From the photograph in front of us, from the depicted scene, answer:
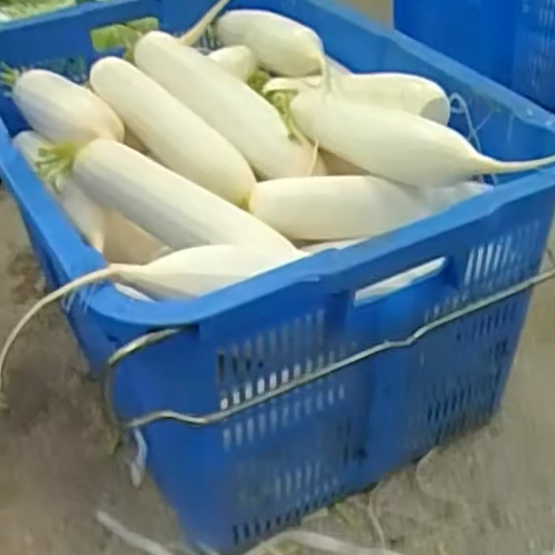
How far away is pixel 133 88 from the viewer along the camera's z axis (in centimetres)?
88.5

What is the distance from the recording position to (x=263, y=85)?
39.41 inches

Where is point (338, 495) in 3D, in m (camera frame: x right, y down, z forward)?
(0.066, 0.233, 0.854)

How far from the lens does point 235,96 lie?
2.922ft

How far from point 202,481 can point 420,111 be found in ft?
1.41

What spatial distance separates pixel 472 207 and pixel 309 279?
0.15m

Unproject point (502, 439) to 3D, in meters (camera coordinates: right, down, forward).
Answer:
(0.265, 0.190, 0.927)

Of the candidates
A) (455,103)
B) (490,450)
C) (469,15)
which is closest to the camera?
(455,103)

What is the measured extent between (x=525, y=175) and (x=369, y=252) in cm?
18.0

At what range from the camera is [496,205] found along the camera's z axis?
2.099ft

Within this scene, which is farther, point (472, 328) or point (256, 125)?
point (256, 125)

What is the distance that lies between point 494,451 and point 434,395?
16.7 cm

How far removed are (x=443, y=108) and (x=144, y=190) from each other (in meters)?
0.32

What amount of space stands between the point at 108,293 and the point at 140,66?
43.2 cm

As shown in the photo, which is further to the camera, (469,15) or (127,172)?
(469,15)

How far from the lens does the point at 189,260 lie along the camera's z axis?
616 mm

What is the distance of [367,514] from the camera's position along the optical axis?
852mm

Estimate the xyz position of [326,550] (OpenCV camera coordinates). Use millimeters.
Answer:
(50, 278, 815)

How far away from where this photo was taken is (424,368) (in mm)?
746

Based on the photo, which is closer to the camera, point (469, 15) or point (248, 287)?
point (248, 287)

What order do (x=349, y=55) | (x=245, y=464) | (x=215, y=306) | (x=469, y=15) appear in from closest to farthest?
(x=215, y=306)
(x=245, y=464)
(x=349, y=55)
(x=469, y=15)

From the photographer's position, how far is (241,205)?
789 mm

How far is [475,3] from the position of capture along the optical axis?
4.807 feet
